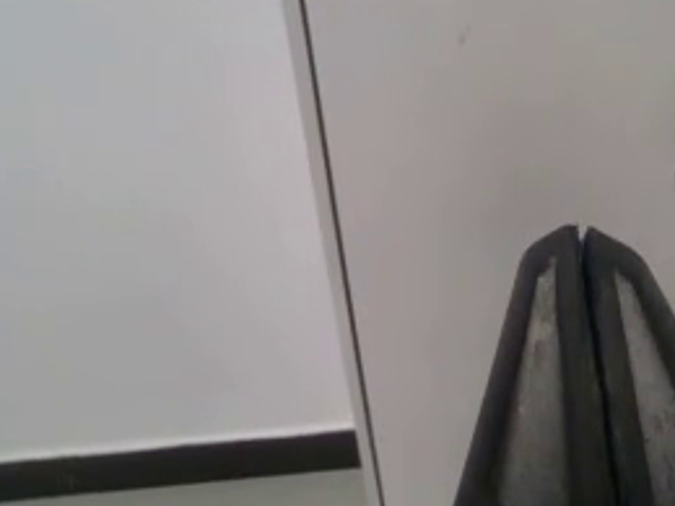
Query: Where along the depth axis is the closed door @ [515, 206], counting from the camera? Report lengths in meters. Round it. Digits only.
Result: 0.50
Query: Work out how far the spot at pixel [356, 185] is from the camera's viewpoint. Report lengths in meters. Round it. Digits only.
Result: 0.49
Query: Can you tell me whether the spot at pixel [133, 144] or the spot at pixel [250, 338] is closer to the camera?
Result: spot at pixel [133, 144]
